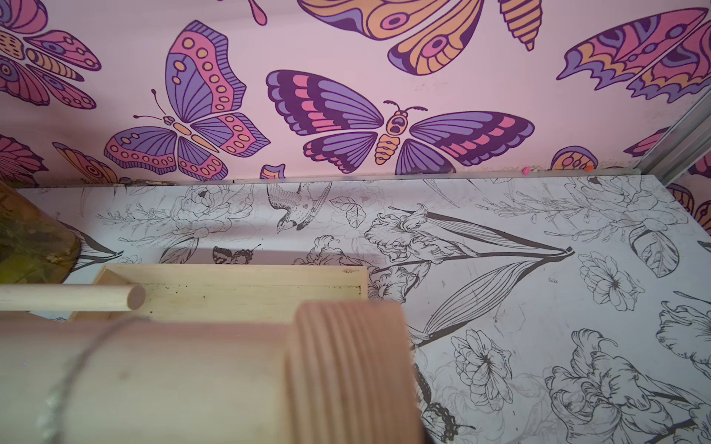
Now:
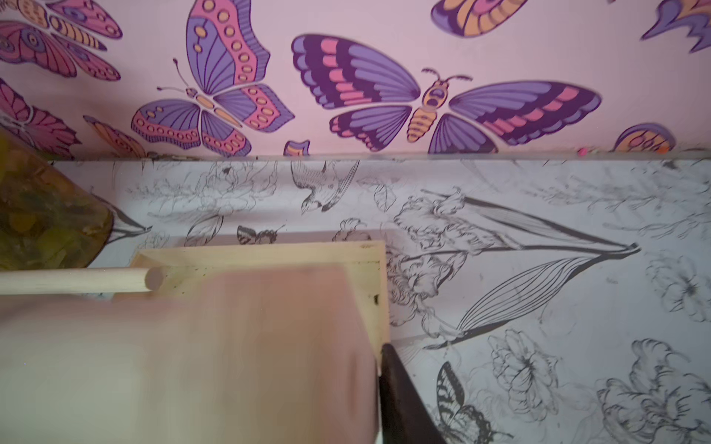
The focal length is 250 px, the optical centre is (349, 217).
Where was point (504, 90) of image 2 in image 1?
[455, 119]
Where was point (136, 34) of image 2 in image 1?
[115, 66]
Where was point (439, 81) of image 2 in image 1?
[399, 111]
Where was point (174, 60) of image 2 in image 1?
[153, 91]
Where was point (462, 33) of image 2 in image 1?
[415, 72]
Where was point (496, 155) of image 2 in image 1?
[454, 175]
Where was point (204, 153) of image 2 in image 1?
[180, 177]
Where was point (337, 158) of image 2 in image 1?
[311, 180]
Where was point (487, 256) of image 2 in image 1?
[448, 265]
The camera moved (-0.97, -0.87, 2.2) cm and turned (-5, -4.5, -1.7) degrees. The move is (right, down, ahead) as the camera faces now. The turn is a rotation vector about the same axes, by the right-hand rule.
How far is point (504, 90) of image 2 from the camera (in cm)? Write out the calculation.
Match in image 1: (455, 119)
Lens distortion: small, but non-square pixels can throw off triangulation
Depth by eye ≈ 31.1 cm
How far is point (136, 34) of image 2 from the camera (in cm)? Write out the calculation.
Match in image 1: (115, 66)
Lens distortion: small, but non-square pixels can throw off triangulation
Depth by eye ≈ 31.3 cm
